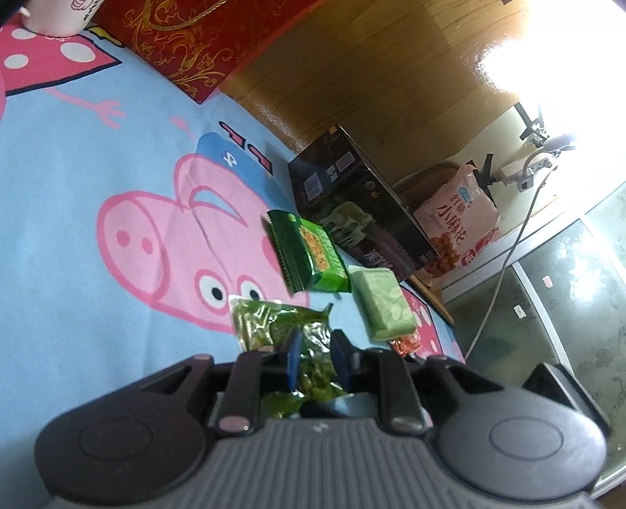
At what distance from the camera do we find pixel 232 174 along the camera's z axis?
0.23 m

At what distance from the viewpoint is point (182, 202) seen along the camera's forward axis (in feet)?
0.53

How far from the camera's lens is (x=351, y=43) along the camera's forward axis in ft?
1.05

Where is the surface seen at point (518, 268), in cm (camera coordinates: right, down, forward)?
(55.8, -0.2, 68.5)

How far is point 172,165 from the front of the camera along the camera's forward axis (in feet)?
0.55

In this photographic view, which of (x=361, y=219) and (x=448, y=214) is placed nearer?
(x=361, y=219)

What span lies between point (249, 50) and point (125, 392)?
0.977ft

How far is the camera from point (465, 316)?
2.436ft

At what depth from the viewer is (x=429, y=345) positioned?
41.9 cm

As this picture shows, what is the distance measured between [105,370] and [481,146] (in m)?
0.66

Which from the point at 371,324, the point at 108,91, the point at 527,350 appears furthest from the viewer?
the point at 527,350

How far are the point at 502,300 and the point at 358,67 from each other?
68.0 cm

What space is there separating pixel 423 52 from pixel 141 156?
0.41 meters

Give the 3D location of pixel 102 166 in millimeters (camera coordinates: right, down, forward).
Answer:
(-118, -55, 118)

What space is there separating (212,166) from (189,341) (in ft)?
0.48

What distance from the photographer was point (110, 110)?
13.6cm

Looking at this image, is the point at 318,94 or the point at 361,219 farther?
the point at 318,94

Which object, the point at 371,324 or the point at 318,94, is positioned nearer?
the point at 371,324

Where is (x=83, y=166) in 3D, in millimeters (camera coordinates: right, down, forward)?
(-122, -53, 106)

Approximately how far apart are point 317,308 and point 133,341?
5.72 inches

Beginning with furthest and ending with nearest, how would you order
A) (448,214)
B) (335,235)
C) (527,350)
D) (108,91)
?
(527,350) > (448,214) > (335,235) > (108,91)

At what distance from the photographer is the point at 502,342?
648mm

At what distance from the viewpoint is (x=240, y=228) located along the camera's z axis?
197 mm
